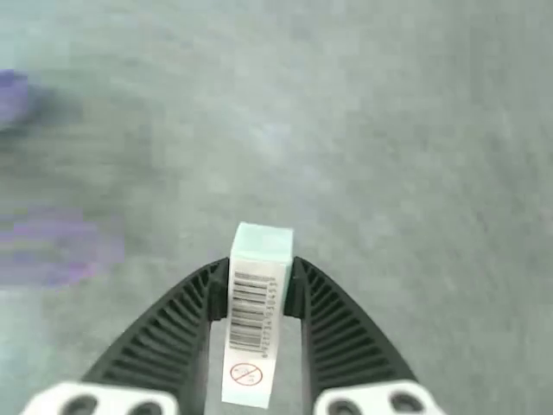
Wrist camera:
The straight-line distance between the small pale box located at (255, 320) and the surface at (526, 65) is 21.0 centimeters.
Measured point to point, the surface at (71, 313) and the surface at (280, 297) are 20.8 centimeters apart.
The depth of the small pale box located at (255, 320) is 12.6 centimeters.
